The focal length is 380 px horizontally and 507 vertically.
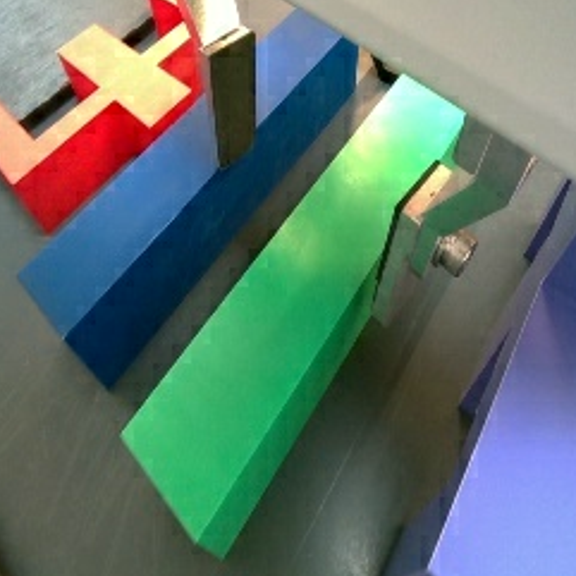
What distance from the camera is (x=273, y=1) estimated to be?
0.302m

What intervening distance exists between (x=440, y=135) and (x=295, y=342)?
0.102 metres

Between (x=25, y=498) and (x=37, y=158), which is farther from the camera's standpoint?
(x=37, y=158)

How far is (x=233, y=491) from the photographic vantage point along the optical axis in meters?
0.112

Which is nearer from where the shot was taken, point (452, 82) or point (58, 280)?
point (452, 82)

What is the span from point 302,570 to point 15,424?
131mm

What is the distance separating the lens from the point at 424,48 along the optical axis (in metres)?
0.063

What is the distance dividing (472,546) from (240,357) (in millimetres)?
78

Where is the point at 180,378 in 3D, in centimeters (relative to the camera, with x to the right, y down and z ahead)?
(-3.6, 2.3, 12.5)

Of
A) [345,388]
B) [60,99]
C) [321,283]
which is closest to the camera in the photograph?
[321,283]

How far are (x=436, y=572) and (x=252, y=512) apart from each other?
3.28 inches

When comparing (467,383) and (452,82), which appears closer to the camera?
(452,82)

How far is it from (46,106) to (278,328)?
0.742 feet

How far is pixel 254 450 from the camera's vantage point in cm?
11.4

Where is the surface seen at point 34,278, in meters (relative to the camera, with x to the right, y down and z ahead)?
(-0.102, -0.003, 0.147)

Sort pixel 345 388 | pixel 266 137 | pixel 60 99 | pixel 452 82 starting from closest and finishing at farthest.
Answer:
pixel 452 82 < pixel 345 388 < pixel 266 137 < pixel 60 99

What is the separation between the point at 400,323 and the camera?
0.171m

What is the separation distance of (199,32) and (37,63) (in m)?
0.175

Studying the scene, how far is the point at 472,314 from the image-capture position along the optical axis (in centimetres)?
17.2

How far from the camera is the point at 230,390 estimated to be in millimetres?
123

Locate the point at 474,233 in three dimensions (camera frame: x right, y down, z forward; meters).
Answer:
(0.095, -0.021, 0.191)

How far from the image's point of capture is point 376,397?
0.157 metres

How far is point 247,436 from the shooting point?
0.382 ft
